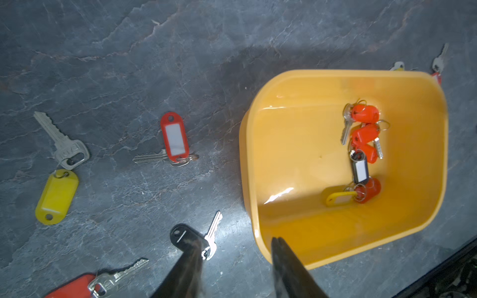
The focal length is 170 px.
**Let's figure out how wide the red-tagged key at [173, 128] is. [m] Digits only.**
0.022

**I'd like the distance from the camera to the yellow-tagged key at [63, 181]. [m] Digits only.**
0.150

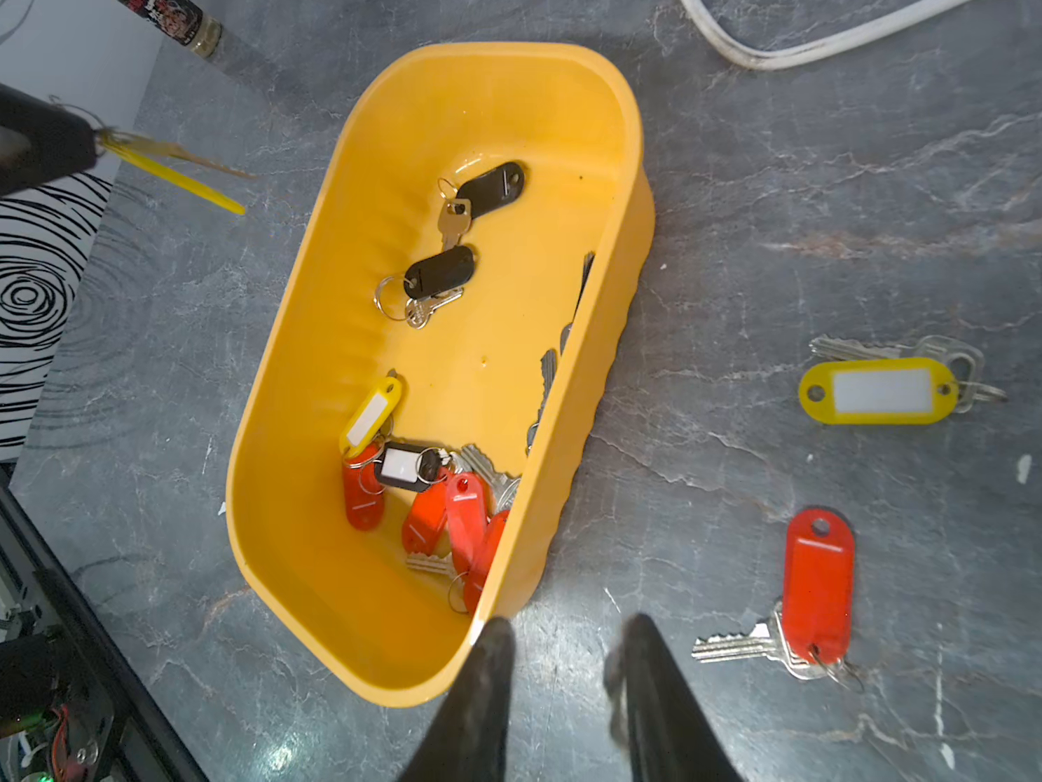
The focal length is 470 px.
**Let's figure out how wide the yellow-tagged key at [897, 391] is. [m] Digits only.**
0.022

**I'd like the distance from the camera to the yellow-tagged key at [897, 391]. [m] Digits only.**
0.169

